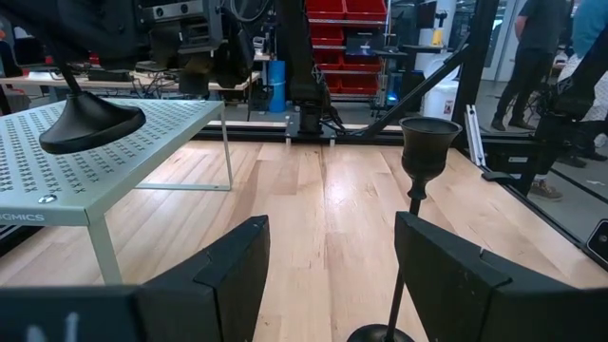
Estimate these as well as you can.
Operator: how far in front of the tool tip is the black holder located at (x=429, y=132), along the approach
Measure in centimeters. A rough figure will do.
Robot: It's 6 centimeters.
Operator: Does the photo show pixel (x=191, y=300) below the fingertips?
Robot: Yes.
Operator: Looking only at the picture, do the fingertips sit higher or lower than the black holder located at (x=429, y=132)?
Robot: The fingertips are lower in the picture.
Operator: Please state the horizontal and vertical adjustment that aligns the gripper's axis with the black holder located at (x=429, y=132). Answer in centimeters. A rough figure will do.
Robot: It's 5 centimeters to the right and 2 centimeters up in the gripper's frame.
